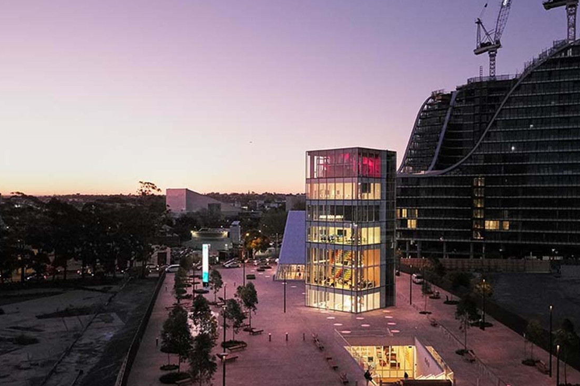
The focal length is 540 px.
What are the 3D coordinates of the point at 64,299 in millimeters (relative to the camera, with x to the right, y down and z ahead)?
(-32685, 15450, 78617)

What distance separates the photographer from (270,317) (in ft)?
198

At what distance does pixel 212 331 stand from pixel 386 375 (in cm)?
1771

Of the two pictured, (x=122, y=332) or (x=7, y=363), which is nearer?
(x=7, y=363)

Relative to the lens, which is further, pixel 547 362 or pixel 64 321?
pixel 64 321

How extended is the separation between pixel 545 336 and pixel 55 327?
166ft

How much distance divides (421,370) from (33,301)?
56.3 metres

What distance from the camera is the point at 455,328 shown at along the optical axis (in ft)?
181

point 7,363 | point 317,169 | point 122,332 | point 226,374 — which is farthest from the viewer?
point 317,169

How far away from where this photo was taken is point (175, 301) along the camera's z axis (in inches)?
2837

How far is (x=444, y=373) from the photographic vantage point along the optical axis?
3959 centimetres

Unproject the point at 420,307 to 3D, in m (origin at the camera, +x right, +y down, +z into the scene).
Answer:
(15.92, 14.00, 66.13)

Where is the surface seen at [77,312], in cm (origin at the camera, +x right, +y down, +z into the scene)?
(-2687, 1517, 6877)

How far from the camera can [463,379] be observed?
39211 millimetres

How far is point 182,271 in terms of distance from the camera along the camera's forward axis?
253ft

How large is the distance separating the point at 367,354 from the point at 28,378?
95.8ft

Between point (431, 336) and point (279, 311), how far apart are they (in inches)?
759

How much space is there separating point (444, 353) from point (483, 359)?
10.3 ft

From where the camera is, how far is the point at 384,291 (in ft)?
218

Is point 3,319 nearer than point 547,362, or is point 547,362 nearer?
point 547,362

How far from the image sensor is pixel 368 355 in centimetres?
5063

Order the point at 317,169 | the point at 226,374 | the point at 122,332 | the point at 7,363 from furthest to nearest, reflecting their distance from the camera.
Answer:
the point at 317,169 → the point at 122,332 → the point at 7,363 → the point at 226,374

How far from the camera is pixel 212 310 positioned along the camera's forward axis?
2590 inches
